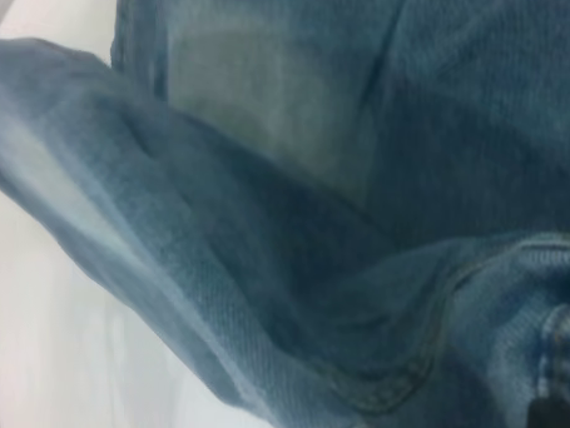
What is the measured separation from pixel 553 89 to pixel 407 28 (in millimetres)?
64

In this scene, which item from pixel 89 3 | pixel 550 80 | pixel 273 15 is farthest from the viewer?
pixel 89 3

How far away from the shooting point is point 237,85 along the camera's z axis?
34.1cm

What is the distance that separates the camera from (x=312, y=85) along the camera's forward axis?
0.308 metres

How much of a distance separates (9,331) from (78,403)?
0.191 metres

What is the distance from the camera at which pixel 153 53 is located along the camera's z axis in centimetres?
40.1

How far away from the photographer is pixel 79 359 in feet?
2.081

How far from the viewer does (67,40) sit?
588mm

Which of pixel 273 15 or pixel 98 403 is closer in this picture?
pixel 273 15

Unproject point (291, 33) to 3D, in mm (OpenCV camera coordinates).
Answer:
(3, -74, 316)

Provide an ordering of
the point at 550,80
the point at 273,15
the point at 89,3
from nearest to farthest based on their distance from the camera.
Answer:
the point at 550,80 < the point at 273,15 < the point at 89,3

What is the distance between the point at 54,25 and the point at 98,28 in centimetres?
8.6

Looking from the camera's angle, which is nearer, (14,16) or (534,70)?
(534,70)

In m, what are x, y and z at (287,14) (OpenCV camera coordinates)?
(0.001, -0.082, 0.318)

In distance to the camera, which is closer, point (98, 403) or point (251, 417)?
point (251, 417)

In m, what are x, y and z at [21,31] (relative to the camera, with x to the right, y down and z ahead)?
(-0.224, -0.155, 0.672)

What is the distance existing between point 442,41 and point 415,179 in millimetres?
47

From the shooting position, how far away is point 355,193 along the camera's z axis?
0.289 m

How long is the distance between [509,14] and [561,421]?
15.5 cm

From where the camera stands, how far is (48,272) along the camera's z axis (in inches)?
26.61

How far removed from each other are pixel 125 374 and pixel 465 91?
387mm

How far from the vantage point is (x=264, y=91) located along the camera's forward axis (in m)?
0.328

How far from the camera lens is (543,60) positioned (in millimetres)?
227
